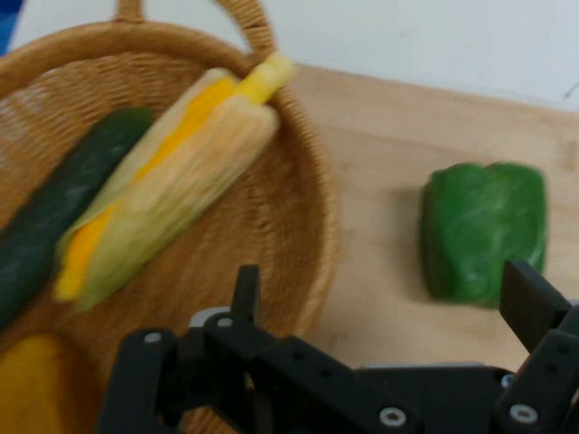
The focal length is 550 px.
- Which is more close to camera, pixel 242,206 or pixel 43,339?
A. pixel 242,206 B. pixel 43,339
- B
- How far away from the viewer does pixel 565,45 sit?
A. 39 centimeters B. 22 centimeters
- A
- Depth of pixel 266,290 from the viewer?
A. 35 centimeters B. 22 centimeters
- A
